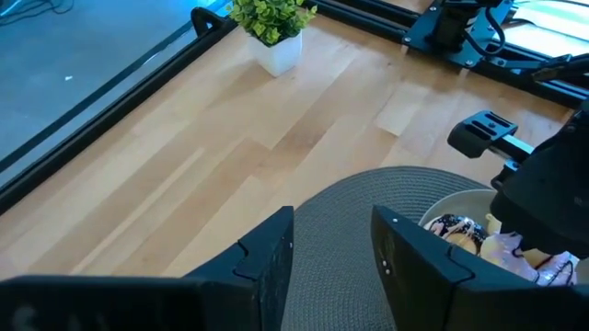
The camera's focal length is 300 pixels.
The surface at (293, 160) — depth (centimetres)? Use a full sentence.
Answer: The surface at (293, 160) lies at roughly 42.6 cm from the camera.
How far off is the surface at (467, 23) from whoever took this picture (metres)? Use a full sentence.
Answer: The distance between the lens and the surface at (467, 23) is 0.480 m.
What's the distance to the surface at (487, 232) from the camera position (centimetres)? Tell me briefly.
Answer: The depth of the surface at (487, 232) is 33.4 cm.
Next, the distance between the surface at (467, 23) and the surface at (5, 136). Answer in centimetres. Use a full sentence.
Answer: The segment joining the surface at (467, 23) and the surface at (5, 136) has a length of 247.1 cm.
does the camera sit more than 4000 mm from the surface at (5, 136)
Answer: No
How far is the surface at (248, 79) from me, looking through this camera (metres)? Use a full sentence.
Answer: From the lens, the surface at (248, 79) is about 0.526 m away.
